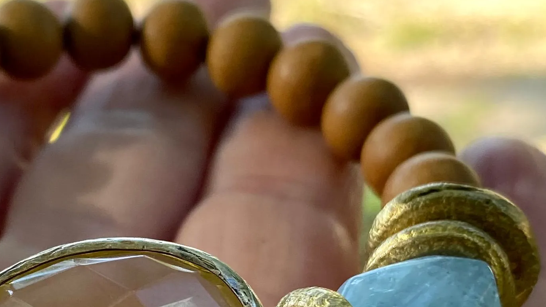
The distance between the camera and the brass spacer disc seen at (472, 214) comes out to fifteen centimetres.
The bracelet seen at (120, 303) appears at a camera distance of fourteen centimetres.
